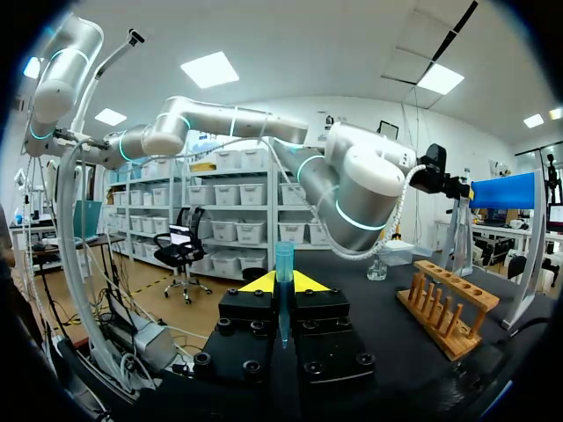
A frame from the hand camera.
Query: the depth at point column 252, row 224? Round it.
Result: 6 feet
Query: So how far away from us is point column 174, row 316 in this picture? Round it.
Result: 4 feet
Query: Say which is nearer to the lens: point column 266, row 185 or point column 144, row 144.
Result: point column 144, row 144
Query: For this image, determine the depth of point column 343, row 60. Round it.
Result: 5 feet
